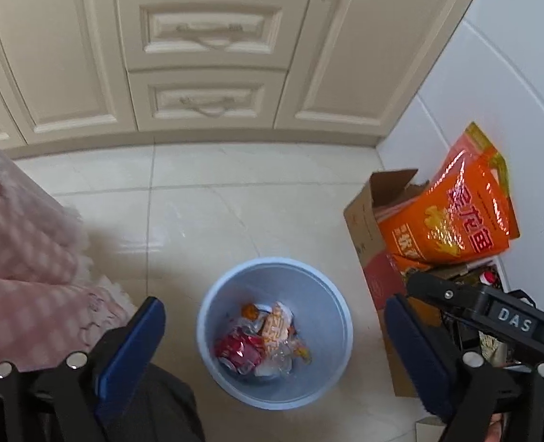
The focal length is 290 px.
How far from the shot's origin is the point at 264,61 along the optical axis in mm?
639

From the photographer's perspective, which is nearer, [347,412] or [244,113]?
[347,412]

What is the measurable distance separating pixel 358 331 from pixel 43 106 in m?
1.07

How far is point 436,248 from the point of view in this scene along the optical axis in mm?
611

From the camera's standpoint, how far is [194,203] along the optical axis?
2.629ft

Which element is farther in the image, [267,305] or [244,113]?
[244,113]

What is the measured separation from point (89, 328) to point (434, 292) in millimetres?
252

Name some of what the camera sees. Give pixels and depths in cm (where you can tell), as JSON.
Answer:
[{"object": "crushed red can", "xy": [239, 350], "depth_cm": 57.2}, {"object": "orange rice bag", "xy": [457, 210], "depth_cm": 57.5}, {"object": "open cardboard box", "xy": [371, 242], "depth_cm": 70.7}, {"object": "light blue trash bin", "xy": [218, 304]}]

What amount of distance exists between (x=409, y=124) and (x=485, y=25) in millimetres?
426

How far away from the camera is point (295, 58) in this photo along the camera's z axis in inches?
25.11

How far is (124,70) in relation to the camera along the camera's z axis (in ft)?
1.90

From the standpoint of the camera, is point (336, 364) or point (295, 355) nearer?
point (336, 364)

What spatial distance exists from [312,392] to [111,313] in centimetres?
32.3

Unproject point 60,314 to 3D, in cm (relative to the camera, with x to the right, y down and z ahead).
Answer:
(-14.6, 6.5, 15.8)

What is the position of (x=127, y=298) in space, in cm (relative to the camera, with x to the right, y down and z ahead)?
(-16.8, 9.0, 30.4)

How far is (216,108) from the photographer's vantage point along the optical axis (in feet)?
2.48

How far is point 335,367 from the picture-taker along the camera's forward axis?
447 millimetres

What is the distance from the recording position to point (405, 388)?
2.009 feet
